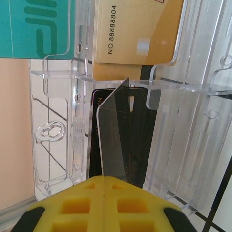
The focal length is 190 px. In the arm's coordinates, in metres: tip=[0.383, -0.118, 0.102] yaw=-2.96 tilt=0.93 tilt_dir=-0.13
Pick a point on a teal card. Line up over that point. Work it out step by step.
Teal card: pixel (29, 26)
Going straight down, the gripper lands at: (196, 144)
Offset right in the picture ≈ -0.068 m
Offset up in the picture ≈ 0.084 m
Picture right, in the arm's axes = (cos(yaw), sin(yaw)) = (cos(-2.96), sin(-2.96)) = (-0.984, -0.181)
Picture up, in the arm's axes = (-sin(yaw), cos(yaw)) = (0.181, -0.984)
Move = offset right × picture right + offset up × picture up = -0.068 × (-0.984, -0.181) + 0.084 × (0.181, -0.984) = (0.082, -0.070) m
Target = tip + move = (0.383, -0.118) + (0.082, -0.070) = (0.465, -0.188) m
Distance to move = √(0.082² + (-0.070)²) = 0.108 m
Lined up already (within 0.02 m)? 0.108 ≥ 0.02, so no
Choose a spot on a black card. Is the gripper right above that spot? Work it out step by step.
Black card: pixel (98, 102)
Going straight down, the gripper lands at: (196, 144)
Offset right in the picture ≈ -0.029 m
Offset up in the picture ≈ 0.036 m
Picture right, in the arm's axes = (cos(yaw), sin(yaw)) = (cos(-2.96), sin(-2.96)) = (-0.984, -0.181)
Picture up, in the arm's axes = (-sin(yaw), cos(yaw)) = (0.181, -0.984)
Move = offset right × picture right + offset up × picture up = -0.029 × (-0.984, -0.181) + 0.036 × (0.181, -0.984) = (0.035, -0.030) m
Target = tip + move = (0.383, -0.118) + (0.035, -0.030) = (0.418, -0.148) m
Distance to move = √(0.035² + (-0.030)²) = 0.046 m
Lined up (within 0.02 m)? 0.046 ≥ 0.02, so no
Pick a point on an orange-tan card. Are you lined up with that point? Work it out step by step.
Orange-tan card: pixel (137, 31)
Going straight down, the gripper lands at: (196, 144)
Offset right in the picture ≈ -0.015 m
Offset up in the picture ≈ 0.077 m
Picture right, in the arm's axes = (cos(yaw), sin(yaw)) = (cos(-2.96), sin(-2.96)) = (-0.984, -0.181)
Picture up, in the arm's axes = (-sin(yaw), cos(yaw)) = (0.181, -0.984)
Move = offset right × picture right + offset up × picture up = -0.015 × (-0.984, -0.181) + 0.077 × (0.181, -0.984) = (0.029, -0.073) m
Target = tip + move = (0.383, -0.118) + (0.029, -0.073) = (0.412, -0.191) m
Distance to move = √(0.029² + (-0.073)²) = 0.079 m
Lined up (within 0.02 m)? 0.079 ≥ 0.02, so no
